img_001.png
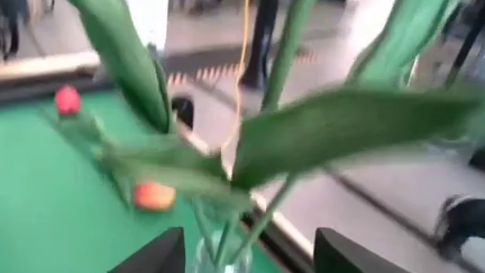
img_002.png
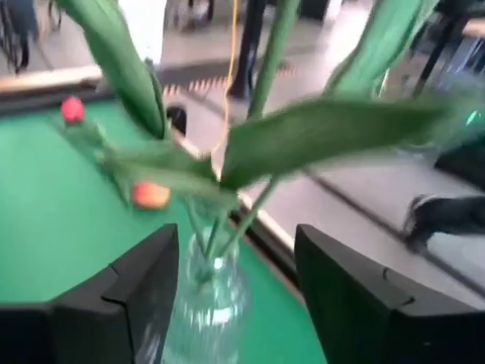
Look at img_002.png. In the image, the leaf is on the right.
